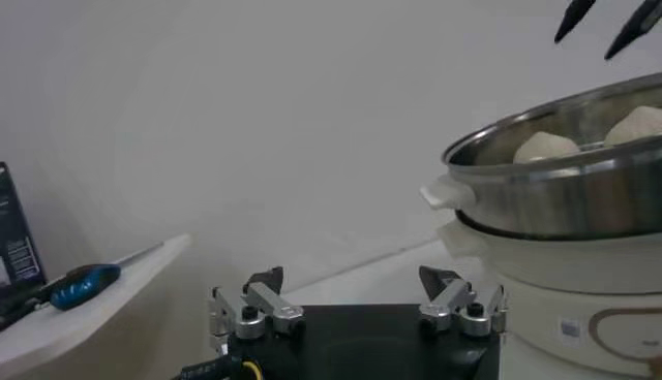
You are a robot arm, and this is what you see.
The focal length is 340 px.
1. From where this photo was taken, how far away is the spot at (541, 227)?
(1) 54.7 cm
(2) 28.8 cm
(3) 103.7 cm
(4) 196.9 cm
2
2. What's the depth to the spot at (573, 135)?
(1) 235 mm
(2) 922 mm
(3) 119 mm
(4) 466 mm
4
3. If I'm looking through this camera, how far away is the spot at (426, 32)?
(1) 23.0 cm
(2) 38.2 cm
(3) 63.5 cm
3
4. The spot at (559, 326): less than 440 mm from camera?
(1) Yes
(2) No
1
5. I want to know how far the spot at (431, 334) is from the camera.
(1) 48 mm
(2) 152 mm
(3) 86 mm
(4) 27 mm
2
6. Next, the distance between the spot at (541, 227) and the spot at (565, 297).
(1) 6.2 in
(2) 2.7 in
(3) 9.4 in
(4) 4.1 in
2
